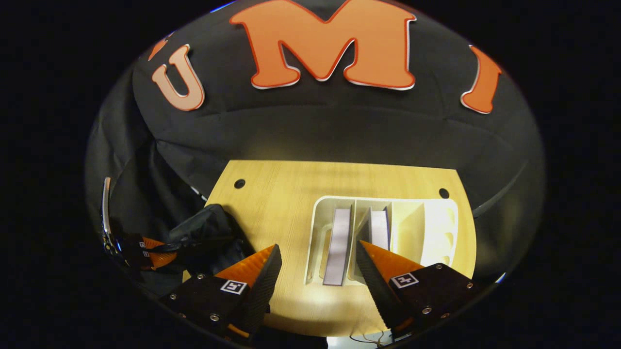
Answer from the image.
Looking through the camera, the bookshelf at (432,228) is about 11 inches away.
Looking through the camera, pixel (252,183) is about 25 inches away.
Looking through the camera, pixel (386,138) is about 18 inches away.
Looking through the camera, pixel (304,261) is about 16 inches away.
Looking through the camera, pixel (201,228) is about 16 inches away.
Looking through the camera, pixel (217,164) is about 31 inches away.
